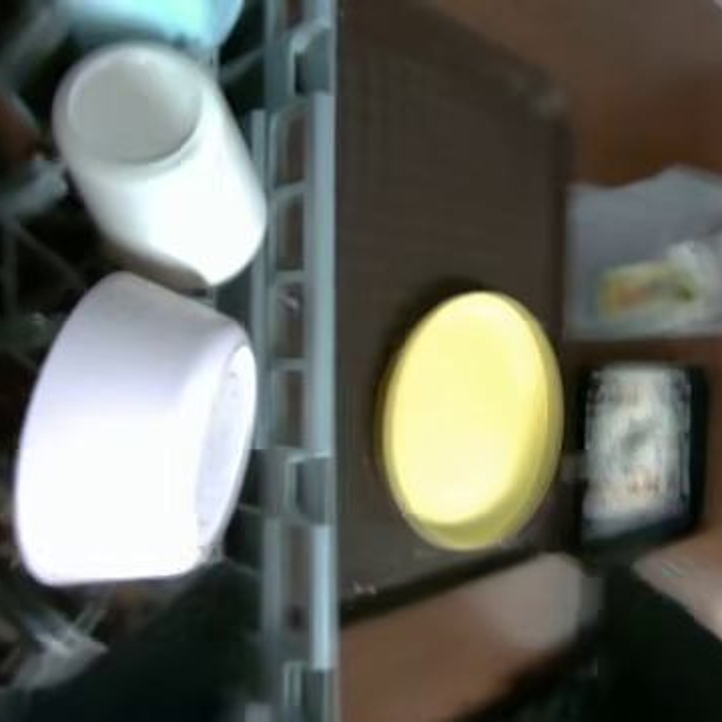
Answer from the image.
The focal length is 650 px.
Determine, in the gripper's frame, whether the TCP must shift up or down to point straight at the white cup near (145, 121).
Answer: For pointing at the white cup near (145, 121), the required vertical shift in the gripper frame is up.
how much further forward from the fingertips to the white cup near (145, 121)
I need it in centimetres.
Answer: 16.5 cm forward.
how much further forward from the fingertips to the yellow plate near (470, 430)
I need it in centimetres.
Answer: 35.1 cm forward.
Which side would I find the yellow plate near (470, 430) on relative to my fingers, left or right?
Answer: It's right for the yellow plate near (470, 430).
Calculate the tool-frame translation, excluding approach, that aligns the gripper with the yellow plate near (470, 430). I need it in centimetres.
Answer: Move the gripper 4.6 cm to the right and 19.1 cm down.
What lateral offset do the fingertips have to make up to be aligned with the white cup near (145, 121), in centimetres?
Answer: Roughly 9.0 cm to the left.
